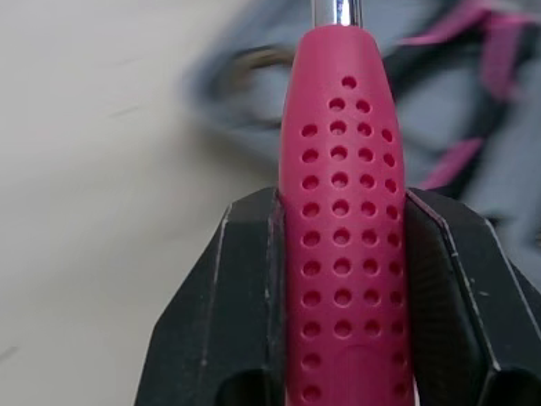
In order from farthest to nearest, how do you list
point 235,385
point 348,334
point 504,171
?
1. point 504,171
2. point 348,334
3. point 235,385

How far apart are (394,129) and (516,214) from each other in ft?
0.396

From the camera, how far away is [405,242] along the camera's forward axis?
0.083 metres

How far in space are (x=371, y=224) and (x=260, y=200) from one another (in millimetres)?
17

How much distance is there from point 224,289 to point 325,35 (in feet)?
0.187

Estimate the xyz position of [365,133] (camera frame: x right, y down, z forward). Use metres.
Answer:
(0.016, -0.012, 0.092)

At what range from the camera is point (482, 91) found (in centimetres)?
22.6

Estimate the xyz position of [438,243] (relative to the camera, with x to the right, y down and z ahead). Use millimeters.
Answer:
(22, 5, 69)

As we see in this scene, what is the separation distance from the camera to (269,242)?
0.070 m

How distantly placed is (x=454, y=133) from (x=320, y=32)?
0.131 meters

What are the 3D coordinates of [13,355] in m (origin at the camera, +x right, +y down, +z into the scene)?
(-0.089, 0.053, 0.191)

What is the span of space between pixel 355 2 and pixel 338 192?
44 mm

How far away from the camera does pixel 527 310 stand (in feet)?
0.195

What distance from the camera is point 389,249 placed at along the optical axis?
0.267 ft

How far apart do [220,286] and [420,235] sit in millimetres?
30

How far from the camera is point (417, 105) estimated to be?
227 millimetres

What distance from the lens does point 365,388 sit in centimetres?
7.5

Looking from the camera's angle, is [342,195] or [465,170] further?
[465,170]

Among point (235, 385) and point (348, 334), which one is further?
point (348, 334)

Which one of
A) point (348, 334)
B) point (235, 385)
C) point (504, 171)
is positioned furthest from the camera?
point (504, 171)

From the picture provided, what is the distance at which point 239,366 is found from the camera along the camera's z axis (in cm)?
5.6

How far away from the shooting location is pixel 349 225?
0.268 ft
